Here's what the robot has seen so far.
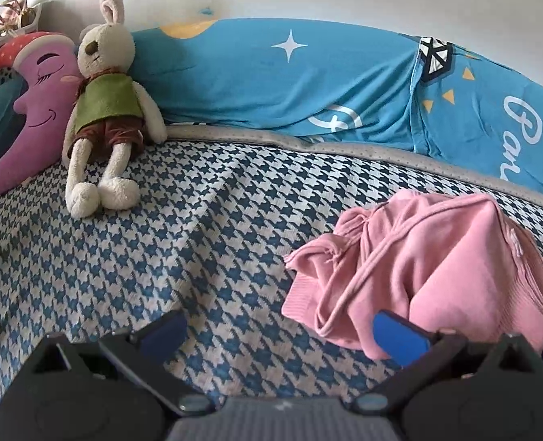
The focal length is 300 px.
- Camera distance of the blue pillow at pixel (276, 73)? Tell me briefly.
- I'd say 39.7 centimetres.
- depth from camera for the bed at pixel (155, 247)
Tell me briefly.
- That's 29.3 centimetres.
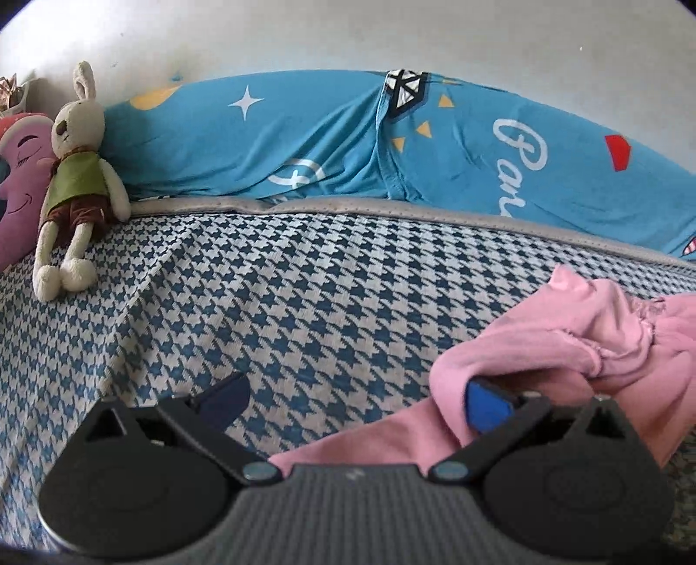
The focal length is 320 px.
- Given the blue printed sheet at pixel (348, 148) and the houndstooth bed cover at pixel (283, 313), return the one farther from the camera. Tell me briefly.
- I'd go with the blue printed sheet.
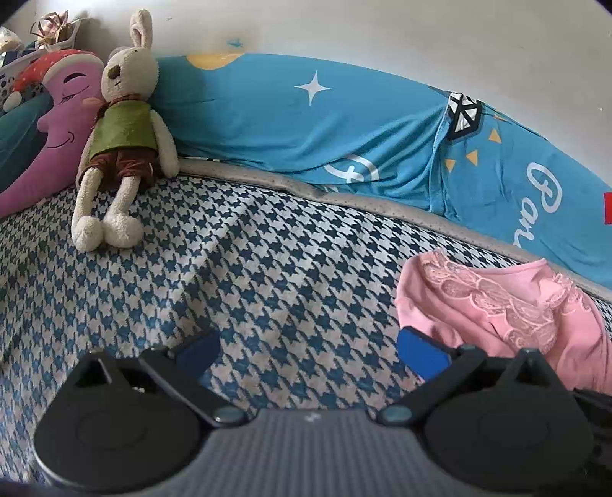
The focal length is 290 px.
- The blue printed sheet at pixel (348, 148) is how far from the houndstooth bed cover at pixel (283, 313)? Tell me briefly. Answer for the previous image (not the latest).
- About 23.0 centimetres, straight-line.
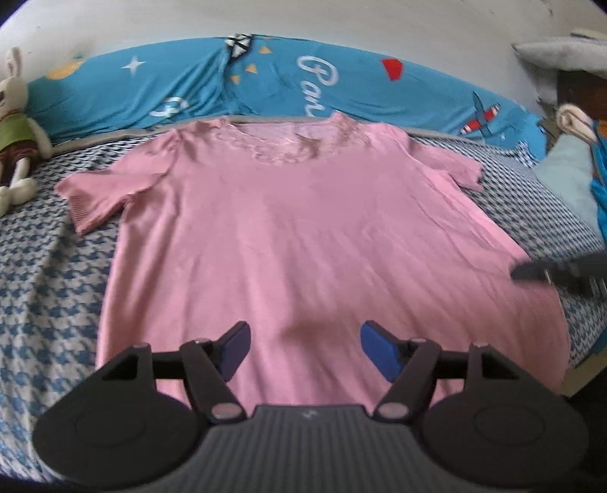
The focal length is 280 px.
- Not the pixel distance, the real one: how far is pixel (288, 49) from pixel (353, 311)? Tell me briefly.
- roughly 50.4 centimetres
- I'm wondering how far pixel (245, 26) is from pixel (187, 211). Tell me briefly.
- The distance is about 46.8 centimetres.
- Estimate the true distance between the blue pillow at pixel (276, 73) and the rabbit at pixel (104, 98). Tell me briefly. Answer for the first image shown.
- It's about 25.1 centimetres.
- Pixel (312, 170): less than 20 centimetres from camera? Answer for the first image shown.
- No
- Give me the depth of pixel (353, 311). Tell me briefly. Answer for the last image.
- Roughly 21.1 centimetres from the viewpoint.
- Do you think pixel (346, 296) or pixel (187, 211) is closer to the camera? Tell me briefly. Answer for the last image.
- Pixel (346, 296) sits closer.
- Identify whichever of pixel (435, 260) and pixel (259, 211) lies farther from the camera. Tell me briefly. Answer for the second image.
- Pixel (259, 211), I'd say.
